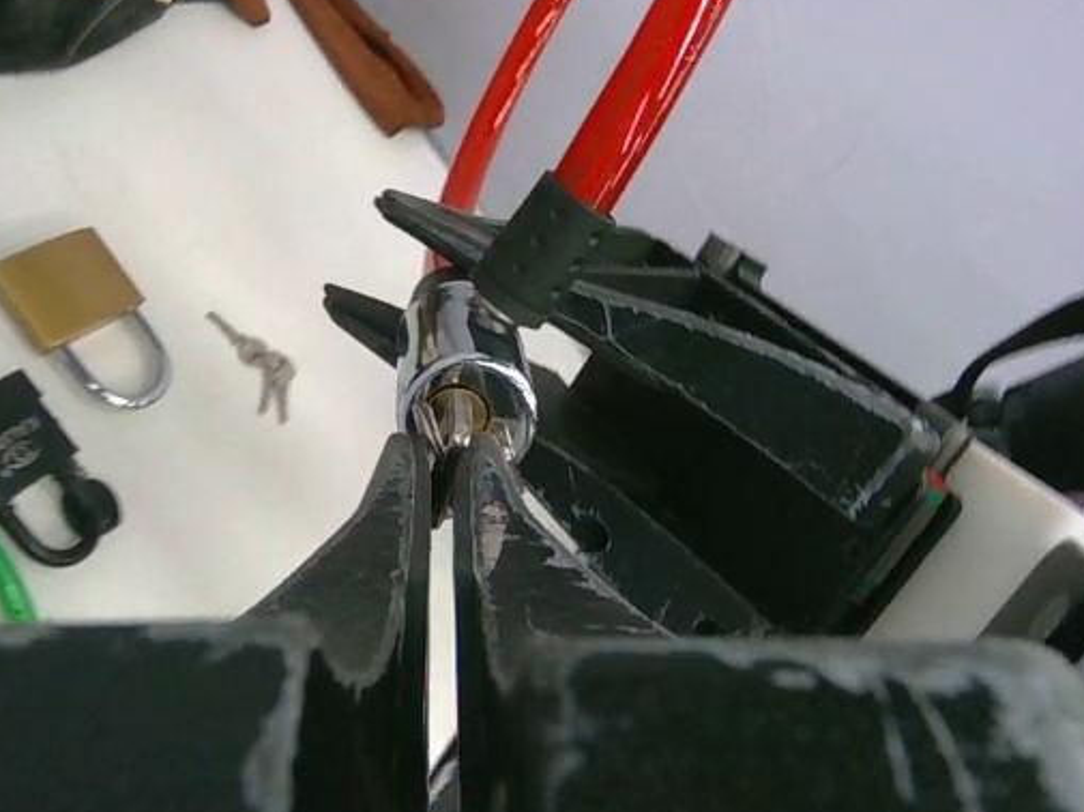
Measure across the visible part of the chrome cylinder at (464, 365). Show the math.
Actual size ~ 2.2 cm
Endpoints: (400, 365), (526, 365)
Size in pixels = 526 - 400 = 126 px
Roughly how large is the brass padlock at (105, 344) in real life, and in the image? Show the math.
Actual size ~ 10.0 cm
Endpoints: (33, 247), (151, 405)
Size in pixels = sqrt((151 - 33)**2 + (405 - 247)**2) = 197 px
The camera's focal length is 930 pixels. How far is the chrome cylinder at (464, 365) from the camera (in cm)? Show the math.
Depth = focal length * actual size / size in pixels = 930 * 2.2 / 126 = 16.2 cm
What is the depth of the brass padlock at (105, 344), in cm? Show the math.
Depth = focal length * actual size / size in pixels = 930 * 10.0 / 197 = 47.2 cm
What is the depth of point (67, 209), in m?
0.515
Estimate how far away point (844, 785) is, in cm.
3.1
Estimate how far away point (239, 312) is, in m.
0.567
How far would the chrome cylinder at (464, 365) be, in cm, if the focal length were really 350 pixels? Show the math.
Depth = focal length * actual size / size in pixels = 350 * 2.2 / 126 = 6.1 cm
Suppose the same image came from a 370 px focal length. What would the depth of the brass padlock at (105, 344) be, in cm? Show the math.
Depth = focal length * actual size / size in pixels = 370 * 10.0 / 197 = 18.8 cm
